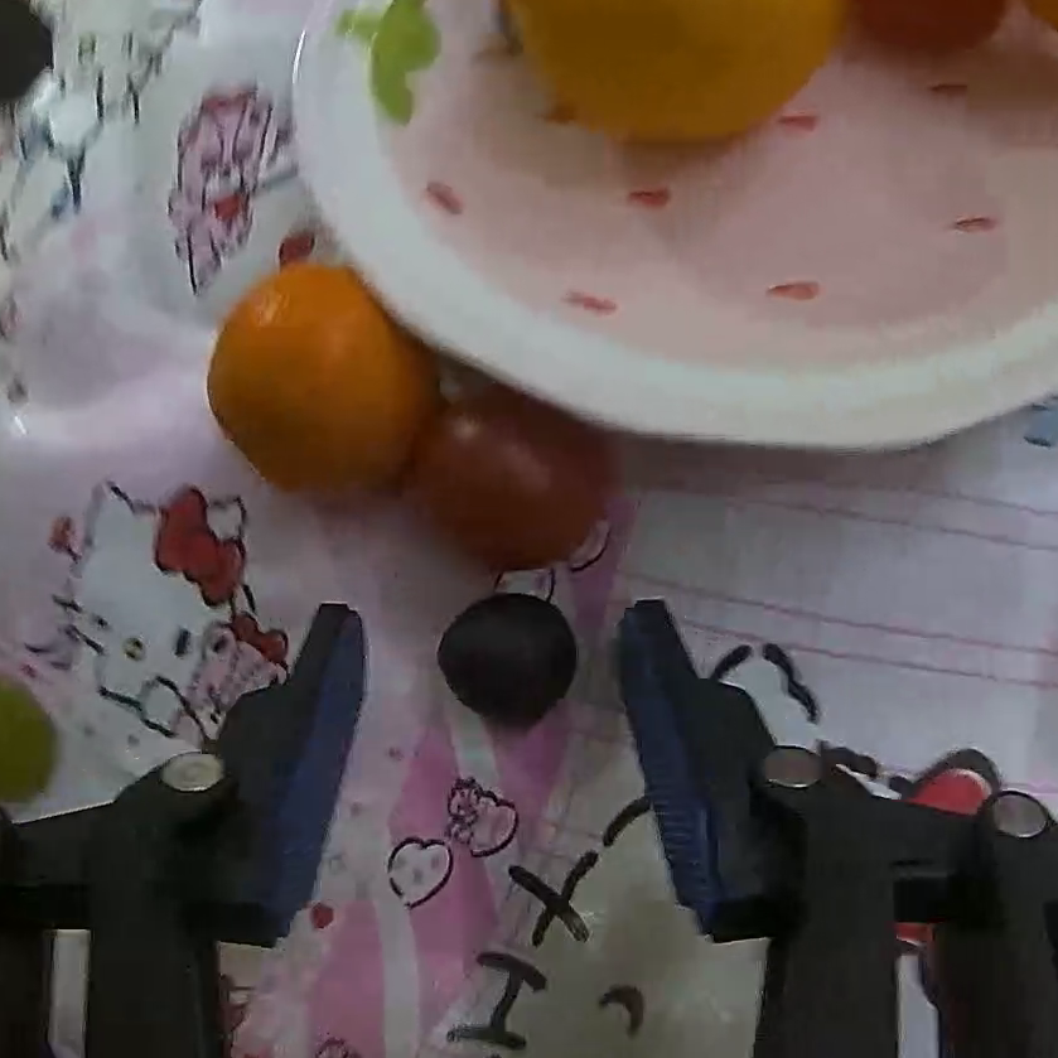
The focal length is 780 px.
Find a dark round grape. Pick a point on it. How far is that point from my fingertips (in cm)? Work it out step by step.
Where the fingertips would meet: at (498, 643), depth: about 12.9 cm
Dark round grape: at (512, 650), depth: about 12.5 cm
Ahead = object depth - fingertip depth = 12.5 - 12.9 = -0.4 cm
Right of the fingertips: about 0.2 cm
Down from the fingertips: about 0.0 cm
Straight-line distance = sqrt(ahead^2 + right^2 + down^2) = sqrt((-0.4)^2 + 0.2^2 + 0.0^2) = 0.4 cm
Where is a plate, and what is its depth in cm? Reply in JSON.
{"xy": [926, 246], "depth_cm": 12.6}
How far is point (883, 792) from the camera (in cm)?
10.5
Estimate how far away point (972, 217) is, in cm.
12.3
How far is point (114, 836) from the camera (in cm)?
6.4
